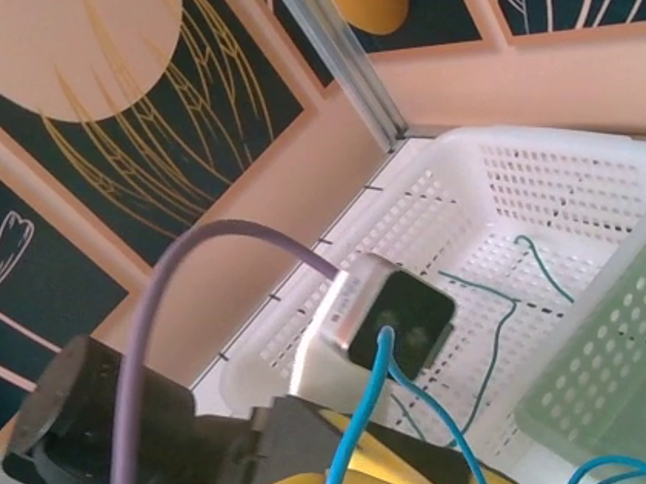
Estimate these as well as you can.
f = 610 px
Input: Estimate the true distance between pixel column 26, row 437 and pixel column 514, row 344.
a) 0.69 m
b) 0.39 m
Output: b)
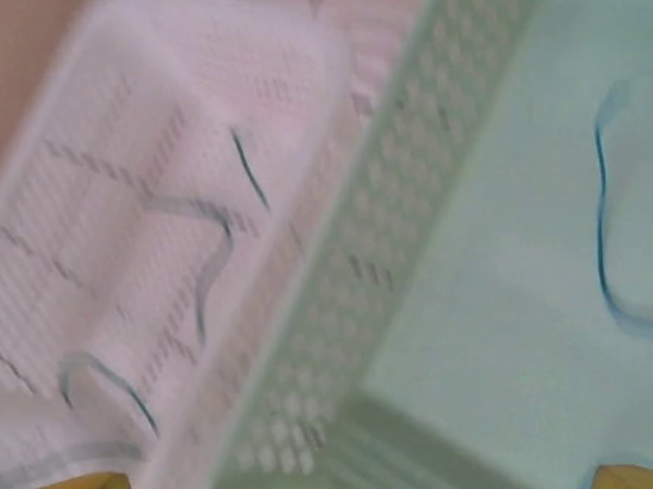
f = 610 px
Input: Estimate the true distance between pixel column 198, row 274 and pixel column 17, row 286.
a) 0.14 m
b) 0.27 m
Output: a)
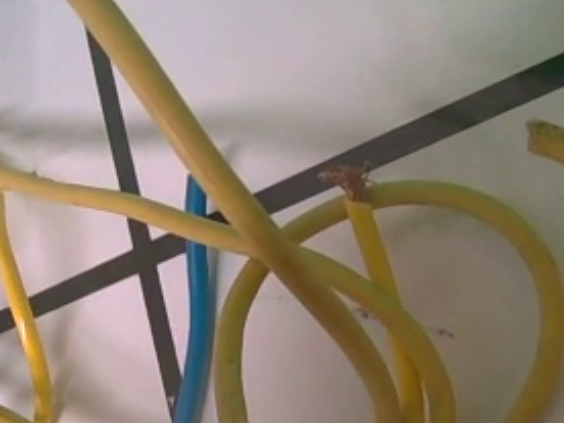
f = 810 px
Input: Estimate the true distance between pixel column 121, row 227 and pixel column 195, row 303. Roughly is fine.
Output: 0.02 m.
